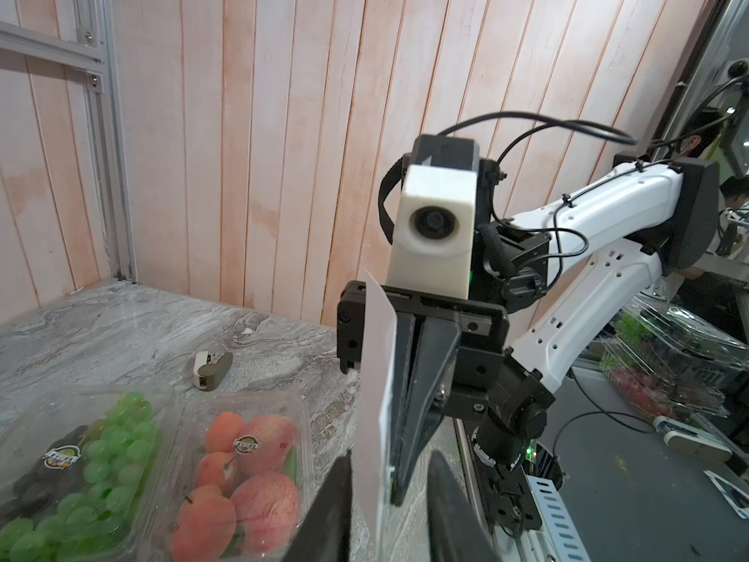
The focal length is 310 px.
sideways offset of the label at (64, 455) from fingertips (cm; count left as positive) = +28.6
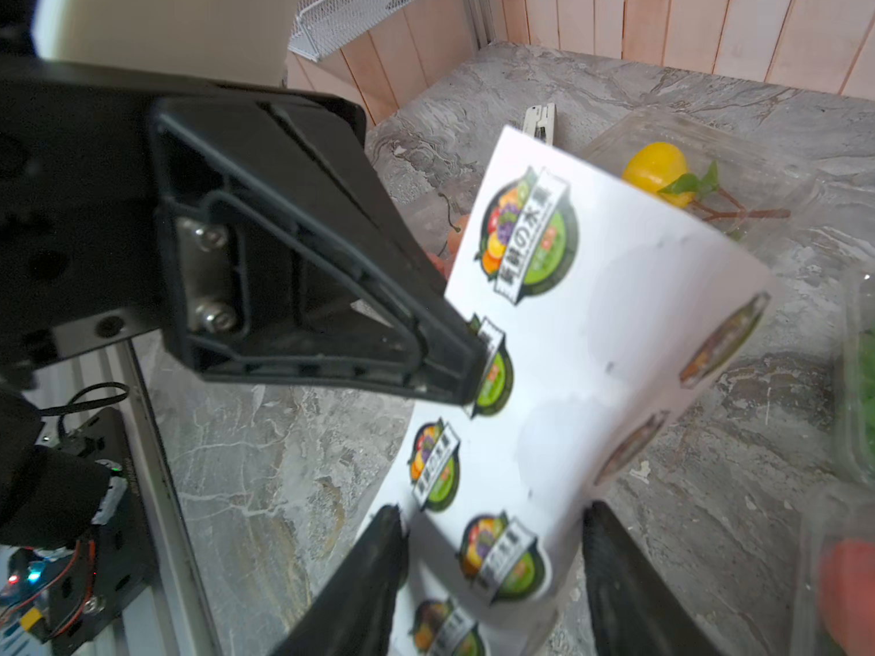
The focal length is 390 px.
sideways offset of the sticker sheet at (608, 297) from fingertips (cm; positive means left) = -1.9
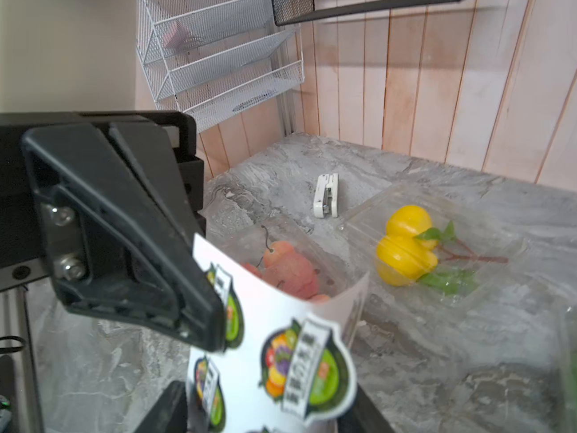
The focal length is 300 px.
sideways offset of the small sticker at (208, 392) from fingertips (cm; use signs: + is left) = +1.6
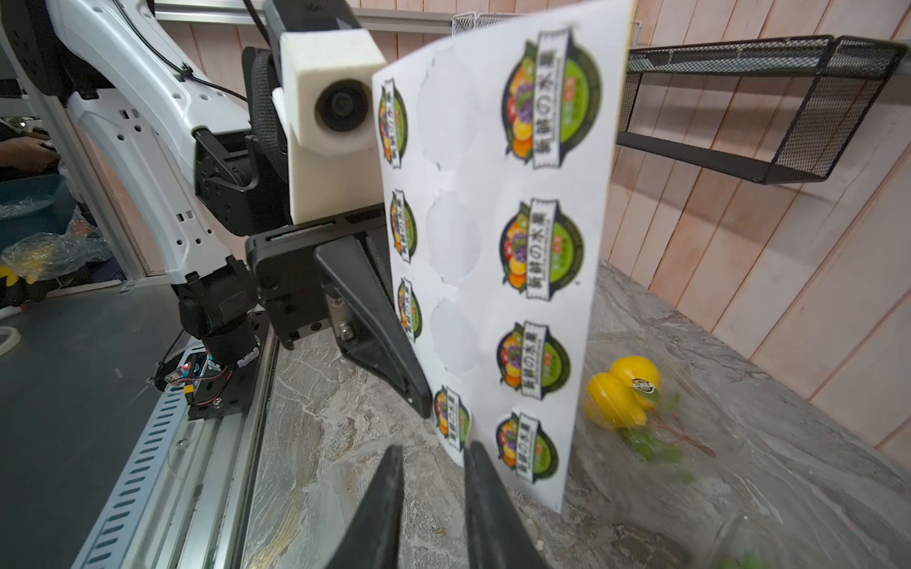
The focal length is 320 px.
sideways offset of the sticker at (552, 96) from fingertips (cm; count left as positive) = -2.1
